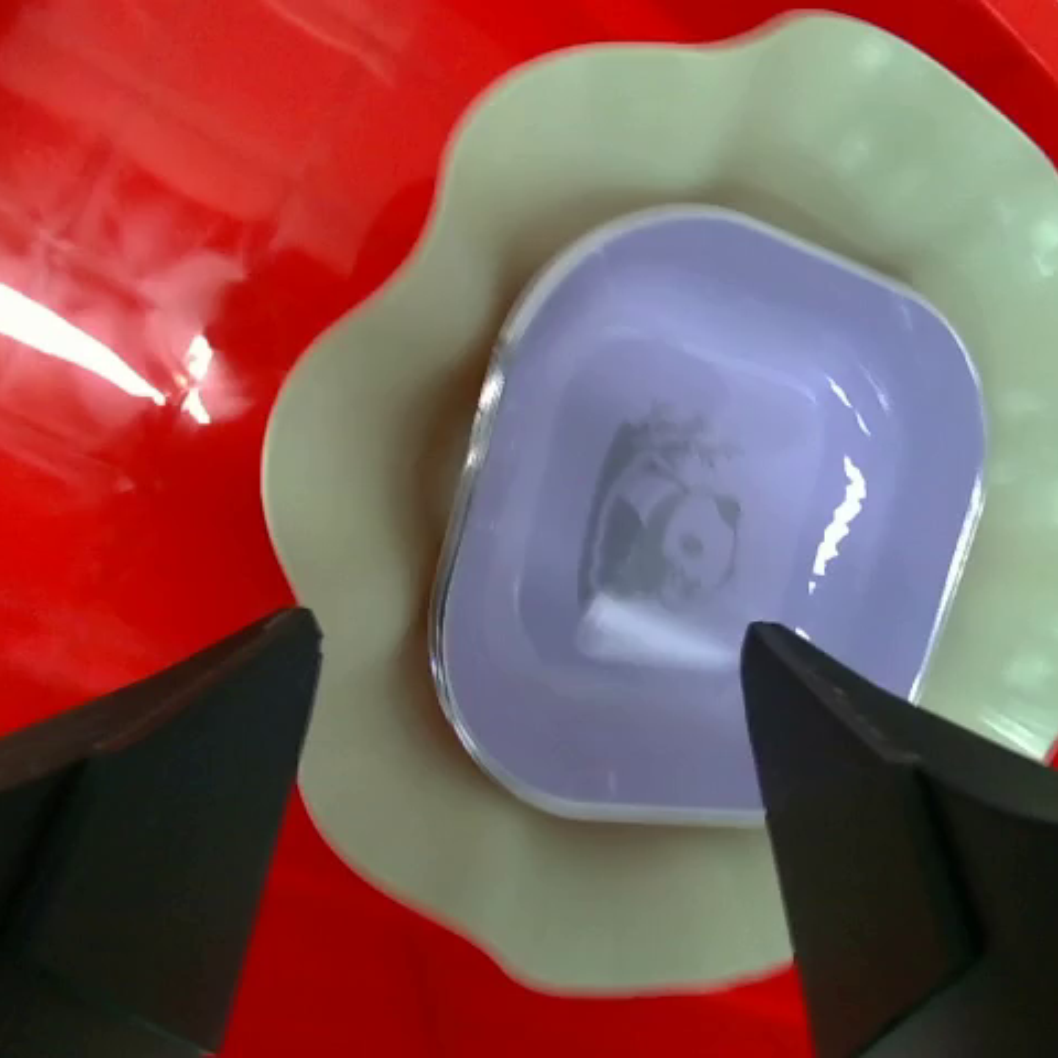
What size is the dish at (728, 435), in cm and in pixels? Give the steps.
Actual span ≈ 14.8 cm
Opposite edges: (617, 817), (795, 238)
Span in pixels = √((795 − 617)² + (817 − 238)²) = 606 px
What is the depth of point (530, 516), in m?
0.222
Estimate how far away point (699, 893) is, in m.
0.222
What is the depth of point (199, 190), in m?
0.201
